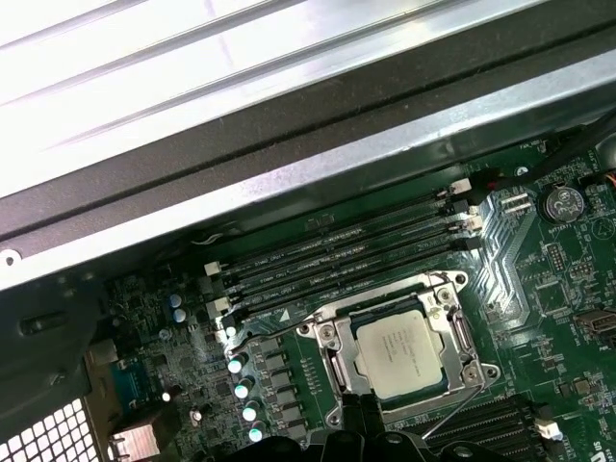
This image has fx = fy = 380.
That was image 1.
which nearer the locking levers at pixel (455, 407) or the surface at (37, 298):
The surface at (37, 298)
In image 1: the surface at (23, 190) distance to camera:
0.080 m
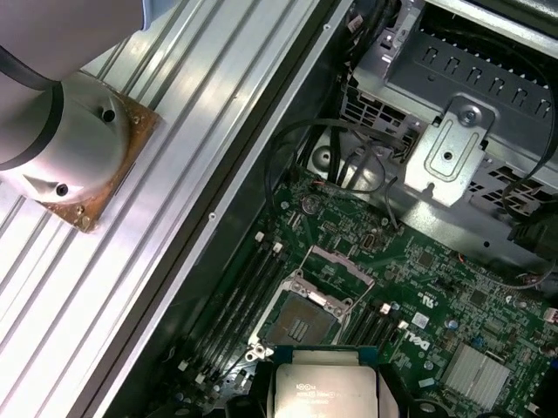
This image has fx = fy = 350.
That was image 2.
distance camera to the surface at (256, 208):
0.336 m
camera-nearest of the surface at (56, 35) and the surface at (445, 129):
The surface at (56, 35)
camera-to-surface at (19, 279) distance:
0.390 m
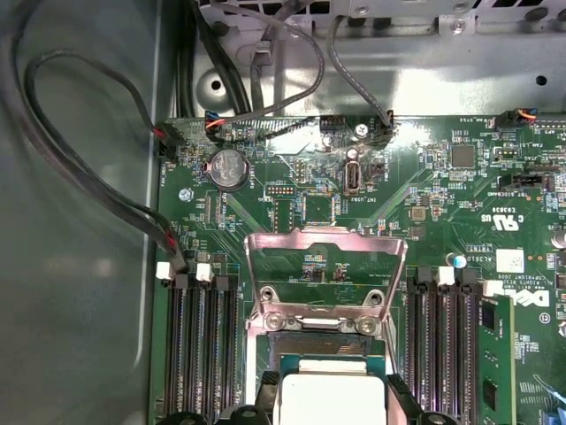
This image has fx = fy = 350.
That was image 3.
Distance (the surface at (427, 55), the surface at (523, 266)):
0.126 m
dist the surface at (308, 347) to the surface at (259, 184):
0.088 m
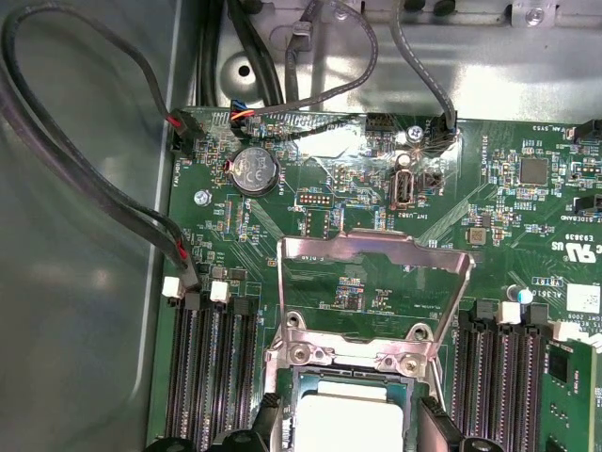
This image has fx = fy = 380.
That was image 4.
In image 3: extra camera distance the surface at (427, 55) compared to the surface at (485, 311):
0.040 m
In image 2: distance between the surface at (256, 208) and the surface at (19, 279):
0.290 m
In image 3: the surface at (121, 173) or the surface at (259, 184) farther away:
The surface at (259, 184)
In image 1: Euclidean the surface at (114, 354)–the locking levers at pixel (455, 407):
0.192 m
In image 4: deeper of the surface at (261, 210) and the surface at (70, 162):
The surface at (261, 210)
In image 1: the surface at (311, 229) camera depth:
0.223 m
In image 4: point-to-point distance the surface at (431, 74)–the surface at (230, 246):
0.127 m
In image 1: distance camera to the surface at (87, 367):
0.204 m
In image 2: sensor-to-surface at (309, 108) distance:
0.304 m
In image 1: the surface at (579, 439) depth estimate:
0.211 m
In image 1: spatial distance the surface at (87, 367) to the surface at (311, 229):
0.143 m
